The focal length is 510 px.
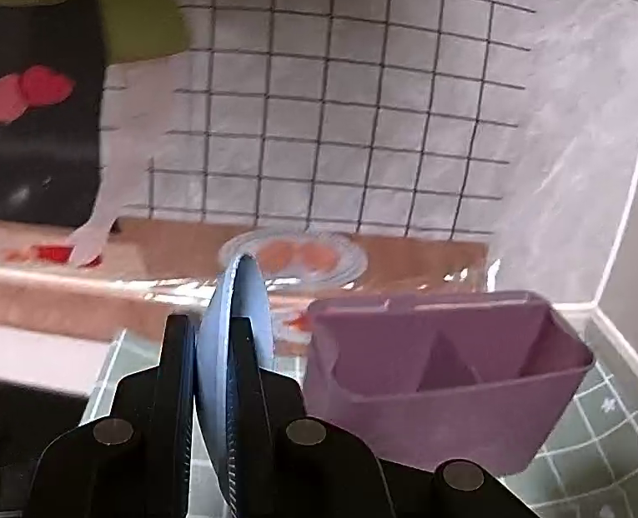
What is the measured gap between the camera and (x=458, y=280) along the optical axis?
43.9 centimetres

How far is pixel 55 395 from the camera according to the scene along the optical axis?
1.133ft

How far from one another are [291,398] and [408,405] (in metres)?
0.192

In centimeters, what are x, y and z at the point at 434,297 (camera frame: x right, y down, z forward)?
(8.2, 2.8, 35.6)

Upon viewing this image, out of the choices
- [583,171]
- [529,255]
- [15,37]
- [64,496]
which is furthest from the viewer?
[529,255]

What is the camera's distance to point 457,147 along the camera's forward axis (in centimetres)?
38.6

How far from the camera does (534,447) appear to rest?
33.7 cm

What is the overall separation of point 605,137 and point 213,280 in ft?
1.194

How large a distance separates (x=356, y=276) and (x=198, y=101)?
0.621 feet

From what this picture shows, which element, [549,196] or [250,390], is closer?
[250,390]

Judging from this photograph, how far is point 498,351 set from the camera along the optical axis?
1.219ft

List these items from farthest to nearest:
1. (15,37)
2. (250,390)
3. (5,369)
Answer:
(5,369) > (15,37) > (250,390)

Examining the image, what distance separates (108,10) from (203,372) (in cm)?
30.0

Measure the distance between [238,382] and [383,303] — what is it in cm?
25.4

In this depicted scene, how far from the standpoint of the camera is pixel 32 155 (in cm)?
34.7

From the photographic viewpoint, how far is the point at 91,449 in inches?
2.85

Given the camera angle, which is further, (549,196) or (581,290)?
(581,290)

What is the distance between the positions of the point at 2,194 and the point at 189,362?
1.148 feet

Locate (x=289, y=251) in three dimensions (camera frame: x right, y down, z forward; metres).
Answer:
(-0.023, -0.006, 0.410)

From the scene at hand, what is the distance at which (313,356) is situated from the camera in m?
0.314

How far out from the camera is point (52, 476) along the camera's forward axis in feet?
0.211

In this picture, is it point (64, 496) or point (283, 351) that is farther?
point (283, 351)

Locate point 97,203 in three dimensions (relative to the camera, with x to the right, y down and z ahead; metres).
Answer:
(-0.172, -0.042, 0.372)
